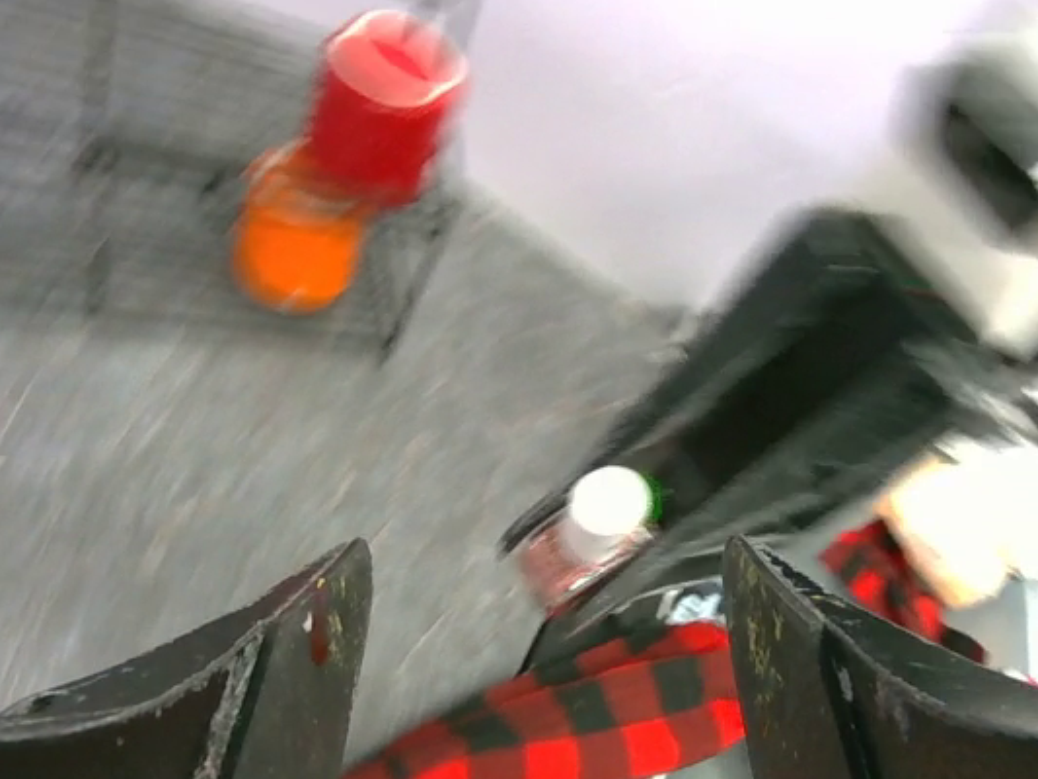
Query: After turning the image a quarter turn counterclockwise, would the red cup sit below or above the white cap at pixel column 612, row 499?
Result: below
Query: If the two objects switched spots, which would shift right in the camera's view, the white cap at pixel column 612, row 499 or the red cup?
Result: the red cup
